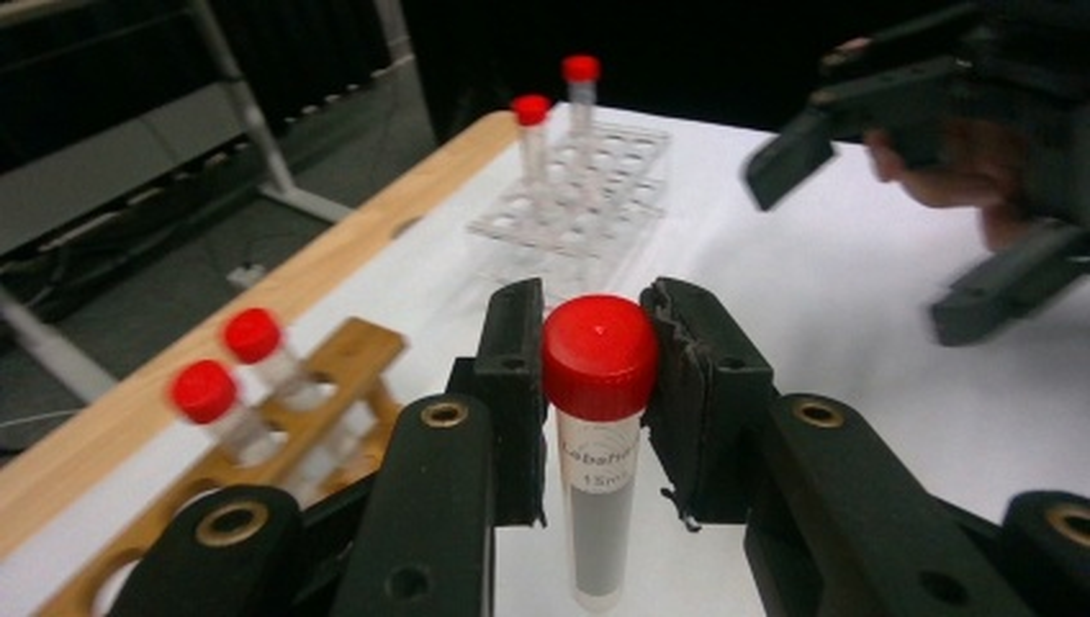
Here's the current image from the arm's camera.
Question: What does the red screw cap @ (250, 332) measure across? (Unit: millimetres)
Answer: Somewhere near 20 mm.

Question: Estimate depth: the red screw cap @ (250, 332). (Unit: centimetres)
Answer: The depth is 20.7 cm.

